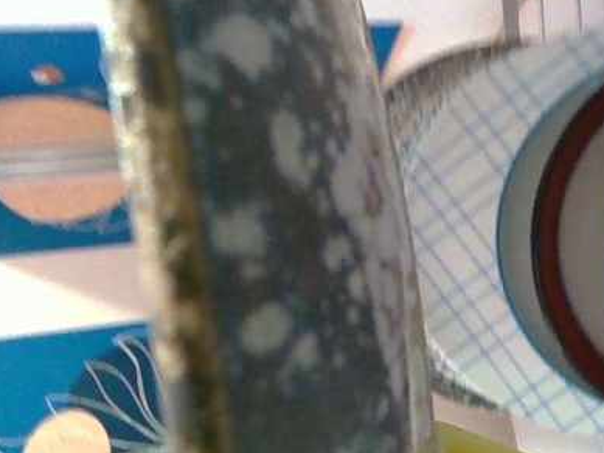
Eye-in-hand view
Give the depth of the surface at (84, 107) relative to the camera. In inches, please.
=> 31.0 in
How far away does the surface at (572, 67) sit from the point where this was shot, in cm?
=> 36.4 cm
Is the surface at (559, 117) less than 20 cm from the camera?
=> No
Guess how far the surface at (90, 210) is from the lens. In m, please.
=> 0.880 m
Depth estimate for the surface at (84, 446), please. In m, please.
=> 0.787 m
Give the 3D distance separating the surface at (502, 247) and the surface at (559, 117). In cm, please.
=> 7.6 cm
